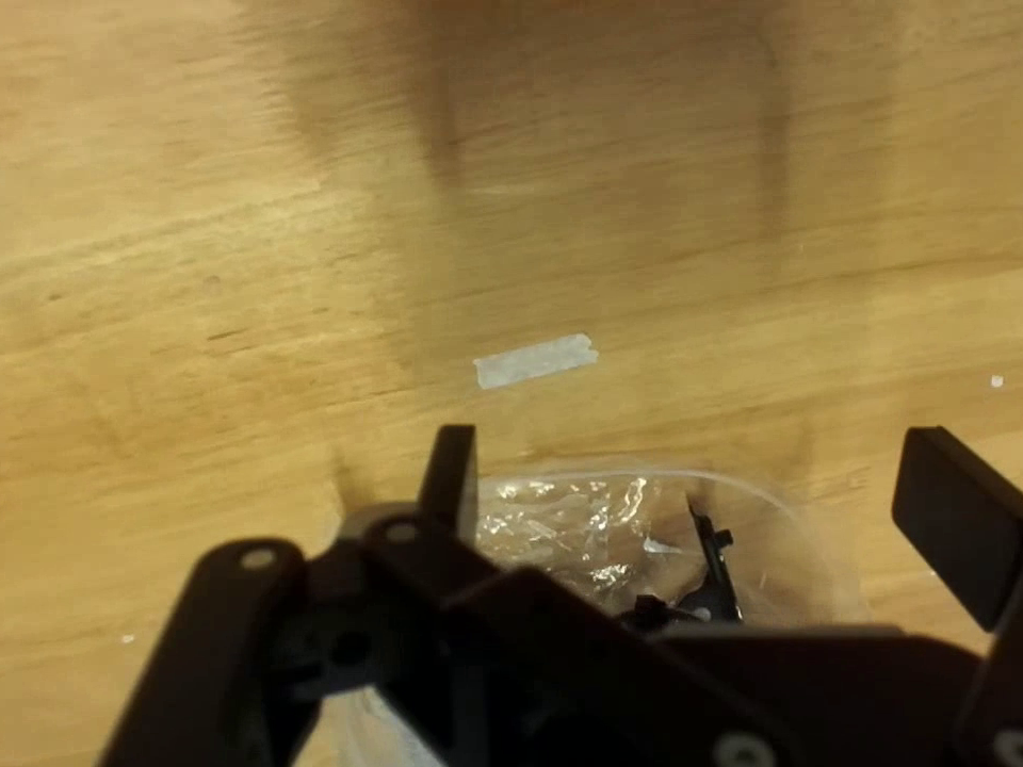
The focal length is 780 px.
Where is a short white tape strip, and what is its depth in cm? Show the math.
Location: (537, 360)
Edges: (476, 376), (594, 346)
Size in the image = sqrt((594 - 476)**2 + (376 - 346)**2) = 122 px
Real size ~ 4.1 cm
Distance = focal length * real size / size in the image = 780 * 4.1 / 122 = 26.2 cm
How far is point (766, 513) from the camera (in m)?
0.321
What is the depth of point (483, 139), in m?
0.221
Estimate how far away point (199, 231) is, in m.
0.227
